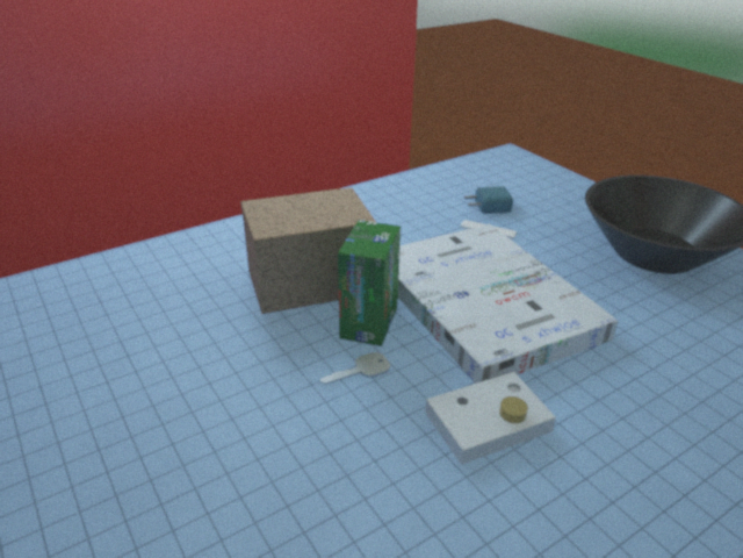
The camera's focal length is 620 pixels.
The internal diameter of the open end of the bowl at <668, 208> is 0.16m.
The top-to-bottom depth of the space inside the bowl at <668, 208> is 0.05m.
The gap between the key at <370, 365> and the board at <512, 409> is 0.05m.
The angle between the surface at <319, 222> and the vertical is 90 deg.
